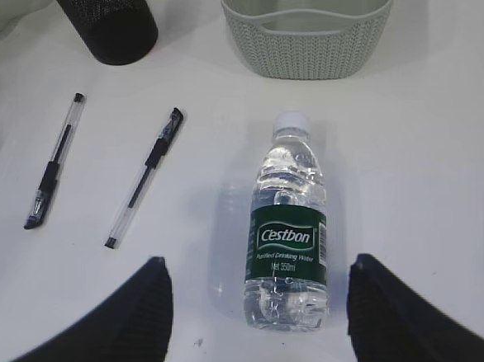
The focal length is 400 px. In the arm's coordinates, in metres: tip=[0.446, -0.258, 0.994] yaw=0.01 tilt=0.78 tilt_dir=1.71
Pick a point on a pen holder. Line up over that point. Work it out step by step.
Pen holder: at (119, 30)
Where the gripper would land: (282, 302)
Error right in the picture ~ -0.160 m
Error up in the picture ~ 0.272 m
Picture right, in the arm's axes = (cos(yaw), sin(yaw)) = (cos(0.01), sin(0.01)) = (1.000, 0.010)
Picture up, in the arm's axes = (-sin(yaw), cos(yaw)) = (-0.010, 1.000)
Move = error right * picture right + error up * picture up = -0.160 * (1.000, 0.010) + 0.272 * (-0.010, 1.000) = (-0.163, 0.270) m
Goal = tip + move = (0.446, -0.258) + (-0.163, 0.270) = (0.283, 0.012) m
Distance to move = sqrt((-0.163)**2 + 0.270**2) = 0.315 m
Already lined up (within 0.02 m)? 0.315 >= 0.02, so no
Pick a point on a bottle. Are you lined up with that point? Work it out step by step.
Bottle: at (286, 286)
Where the gripper would land: (282, 302)
Error right in the picture ~ 0.002 m
Error up in the picture ~ 0.010 m
Picture right, in the arm's axes = (cos(yaw), sin(yaw)) = (cos(0.01), sin(0.01)) = (1.000, 0.010)
Picture up, in the arm's axes = (-sin(yaw), cos(yaw)) = (-0.010, 1.000)
Move = error right * picture right + error up * picture up = 0.002 * (1.000, 0.010) + 0.010 * (-0.010, 1.000) = (0.002, 0.010) m
Goal = tip + move = (0.446, -0.258) + (0.002, 0.010) = (0.448, -0.248) m
Distance to move = sqrt(0.002**2 + 0.010**2) = 0.010 m
Lined up (within 0.02 m)? 0.010 < 0.02, so yes
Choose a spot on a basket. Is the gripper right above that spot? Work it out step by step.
Basket: at (287, 39)
Where the gripper would land: (282, 302)
Error right in the picture ~ 0.011 m
Error up in the picture ~ 0.216 m
Picture right, in the arm's axes = (cos(yaw), sin(yaw)) = (cos(0.01), sin(0.01)) = (1.000, 0.010)
Picture up, in the arm's axes = (-sin(yaw), cos(yaw)) = (-0.010, 1.000)
Move = error right * picture right + error up * picture up = 0.011 * (1.000, 0.010) + 0.216 * (-0.010, 1.000) = (0.009, 0.216) m
Goal = tip + move = (0.446, -0.258) + (0.009, 0.216) = (0.455, -0.042) m
Distance to move = sqrt(0.009**2 + 0.216**2) = 0.216 m
Lined up (within 0.02 m)? 0.216 >= 0.02, so no
